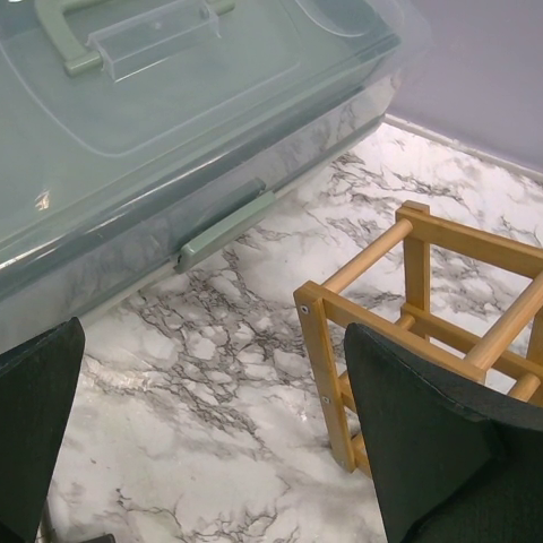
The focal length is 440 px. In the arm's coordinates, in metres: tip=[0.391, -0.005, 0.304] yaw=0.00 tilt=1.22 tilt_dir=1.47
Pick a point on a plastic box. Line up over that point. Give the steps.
Plastic box: pixel (54, 166)
Where the gripper would land: (145, 394)
Offset right in the picture ≈ -0.070 m
Offset up in the picture ≈ 0.097 m
Picture right, in the arm's axes = (cos(yaw), sin(yaw)) = (cos(0.00), sin(0.00)) = (1.000, 0.000)
Picture up, in the arm's axes = (-sin(yaw), cos(yaw)) = (0.000, 1.000)
Move = offset right * picture right + offset up * picture up = -0.070 * (1.000, 0.000) + 0.097 * (0.000, 1.000) = (-0.070, 0.097) m
Goal = tip + move = (0.391, -0.005) + (-0.070, 0.097) = (0.321, 0.092) m
Distance to move = sqrt((-0.070)^2 + 0.097^2) = 0.120 m
Lined up already (within 0.02 m)? 0.120 >= 0.02, so no
